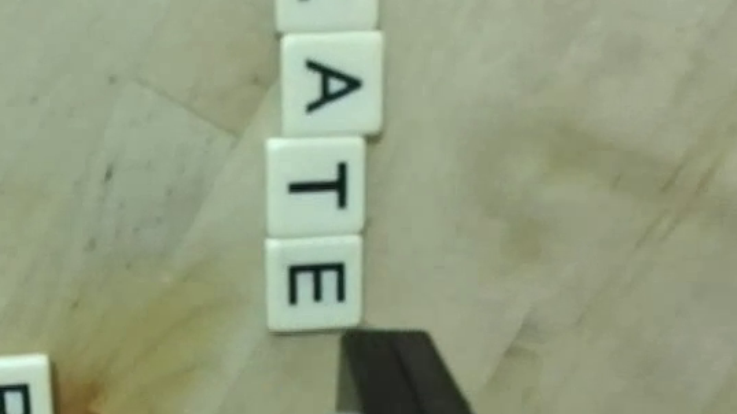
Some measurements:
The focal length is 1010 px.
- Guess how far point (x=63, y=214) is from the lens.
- 18.2 cm
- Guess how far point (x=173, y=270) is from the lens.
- 18.9 cm
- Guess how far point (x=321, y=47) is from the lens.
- 18.7 cm
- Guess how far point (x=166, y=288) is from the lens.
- 19.0 cm
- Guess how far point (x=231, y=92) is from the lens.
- 18.7 cm
